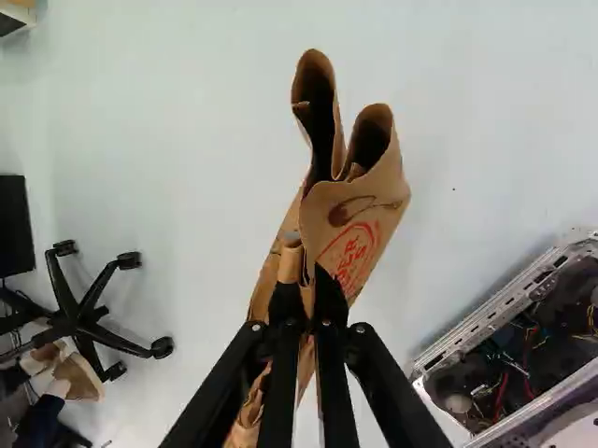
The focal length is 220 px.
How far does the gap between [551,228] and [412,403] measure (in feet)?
2.26

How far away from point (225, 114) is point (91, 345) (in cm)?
109.6

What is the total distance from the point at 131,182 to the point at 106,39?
0.48 meters

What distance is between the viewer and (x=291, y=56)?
1.936 feet

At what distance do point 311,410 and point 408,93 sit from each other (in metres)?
1.04

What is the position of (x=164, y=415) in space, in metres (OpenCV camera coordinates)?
(-0.689, 0.887, 1.049)

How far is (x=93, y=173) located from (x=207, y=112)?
0.57 m

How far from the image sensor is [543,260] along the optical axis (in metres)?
0.47

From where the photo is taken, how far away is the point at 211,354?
0.88 meters

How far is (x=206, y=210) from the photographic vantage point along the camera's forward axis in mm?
753

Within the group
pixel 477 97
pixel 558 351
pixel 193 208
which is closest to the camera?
pixel 558 351

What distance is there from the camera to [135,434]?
45.89 inches

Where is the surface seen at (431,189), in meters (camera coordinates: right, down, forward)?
(0.314, -0.111, 0.566)

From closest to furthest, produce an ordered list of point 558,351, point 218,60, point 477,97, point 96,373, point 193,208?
point 558,351 → point 477,97 → point 218,60 → point 193,208 → point 96,373

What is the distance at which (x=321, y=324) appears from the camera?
131 millimetres

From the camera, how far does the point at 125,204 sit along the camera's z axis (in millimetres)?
843

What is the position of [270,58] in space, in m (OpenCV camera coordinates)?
(-0.101, -0.475, 0.605)

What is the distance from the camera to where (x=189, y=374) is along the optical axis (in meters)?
0.94

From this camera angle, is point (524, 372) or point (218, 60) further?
point (218, 60)

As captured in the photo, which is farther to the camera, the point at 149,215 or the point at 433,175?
the point at 149,215

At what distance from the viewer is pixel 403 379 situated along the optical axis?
0.320ft

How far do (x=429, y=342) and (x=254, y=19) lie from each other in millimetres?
1024

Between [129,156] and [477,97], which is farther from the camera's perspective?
[129,156]
